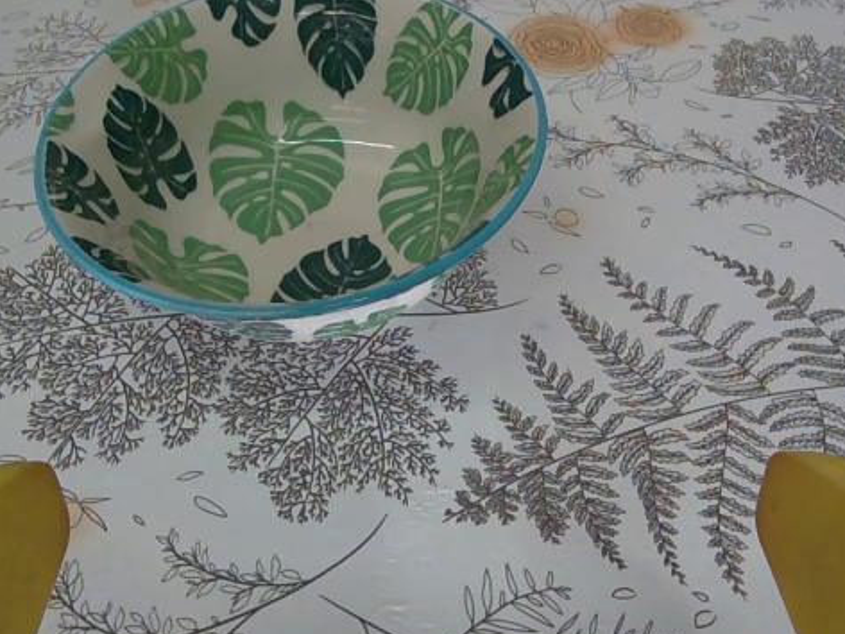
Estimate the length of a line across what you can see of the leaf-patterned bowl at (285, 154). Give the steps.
Real span ≈ 11.6 cm
Opposite edges: (38, 160), (541, 160)
Span in the image = 541 - 38 = 503 px
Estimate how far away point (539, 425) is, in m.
0.175
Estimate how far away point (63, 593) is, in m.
0.151
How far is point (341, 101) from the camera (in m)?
0.222
